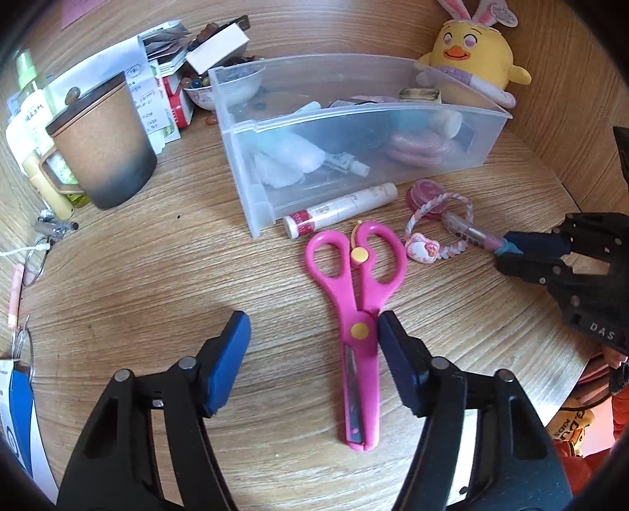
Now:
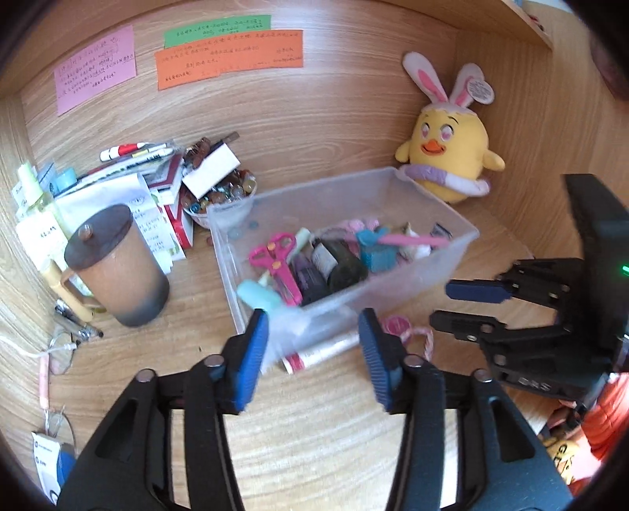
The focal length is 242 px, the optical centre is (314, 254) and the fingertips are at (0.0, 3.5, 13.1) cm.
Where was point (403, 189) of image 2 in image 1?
[427, 76]
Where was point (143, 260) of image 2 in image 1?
[129, 121]
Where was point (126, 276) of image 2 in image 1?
[106, 132]
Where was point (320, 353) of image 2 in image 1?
[336, 211]
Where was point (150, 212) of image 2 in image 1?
[146, 84]
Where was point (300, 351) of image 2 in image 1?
[309, 207]
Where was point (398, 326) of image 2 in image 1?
[432, 190]
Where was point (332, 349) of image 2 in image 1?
[352, 207]
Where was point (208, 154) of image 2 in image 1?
[216, 32]
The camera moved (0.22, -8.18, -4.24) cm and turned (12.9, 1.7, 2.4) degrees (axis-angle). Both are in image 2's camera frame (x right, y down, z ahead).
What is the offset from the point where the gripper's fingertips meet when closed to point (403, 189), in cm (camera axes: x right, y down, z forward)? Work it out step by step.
Match in image 1: (427, 76)
Lens distortion: too large to triangulate
Depth: about 31.2 cm
Right of the camera: about 12.4 cm
Down from the camera: about -9.0 cm
From the fingertips = (right, down, depth) - fingertips = (12.4, -9.0, 31.2) - (0.0, 3.5, 13.1) = (12.4, -12.5, 18.1) cm
Would closing now pinch that exact spot? no
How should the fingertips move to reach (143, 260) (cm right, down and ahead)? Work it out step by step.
Match in image 1: (129, 121)
Lens distortion: too large to triangulate
Depth: about 19.9 cm
Right of the camera: about -17.2 cm
Down from the camera: about 0.7 cm
From the fingertips = (right, down, depth) - fingertips = (-17.2, 0.7, 19.9) - (0.0, 3.5, 13.1) = (-17.2, -2.8, 6.8) cm
Would closing now pinch that exact spot? no
